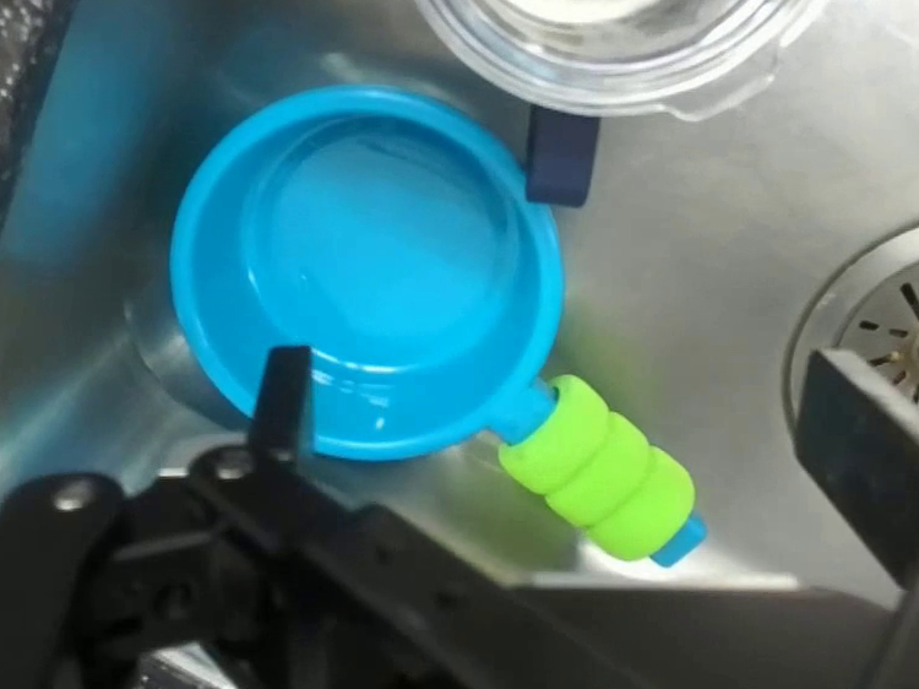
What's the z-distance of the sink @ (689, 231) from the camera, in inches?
11.8 in

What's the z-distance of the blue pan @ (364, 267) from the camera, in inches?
12.3 in

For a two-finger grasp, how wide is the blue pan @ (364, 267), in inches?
4.7 in

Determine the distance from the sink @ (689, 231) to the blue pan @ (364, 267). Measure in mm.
110 mm

